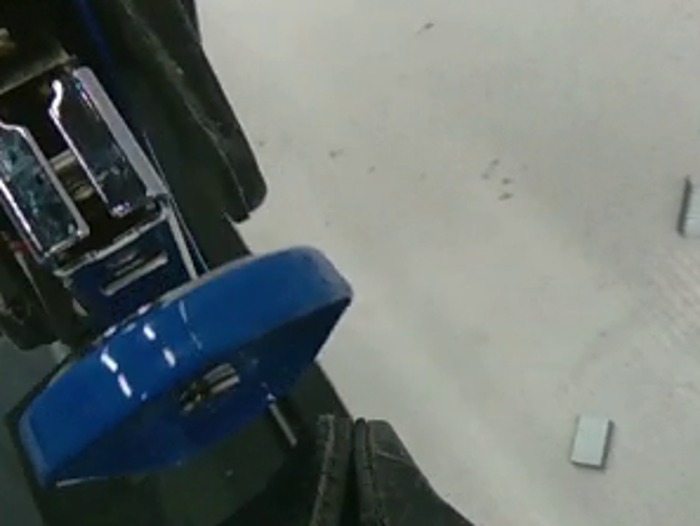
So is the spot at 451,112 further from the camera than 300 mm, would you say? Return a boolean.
true
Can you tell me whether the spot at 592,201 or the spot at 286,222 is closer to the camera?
spot at 592,201
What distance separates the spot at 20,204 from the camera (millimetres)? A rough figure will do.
110
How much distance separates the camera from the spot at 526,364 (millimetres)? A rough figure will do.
377
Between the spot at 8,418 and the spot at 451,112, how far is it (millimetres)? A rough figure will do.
296
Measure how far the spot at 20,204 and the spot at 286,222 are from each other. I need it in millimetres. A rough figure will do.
365
